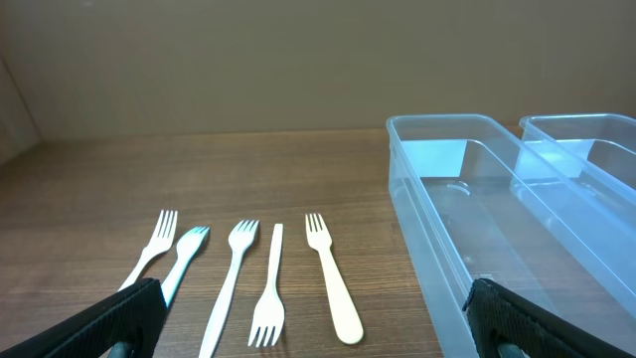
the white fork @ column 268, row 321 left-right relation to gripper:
Left.
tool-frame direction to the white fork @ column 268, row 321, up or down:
Down.
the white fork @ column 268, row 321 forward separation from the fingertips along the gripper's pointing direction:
4.8 in.
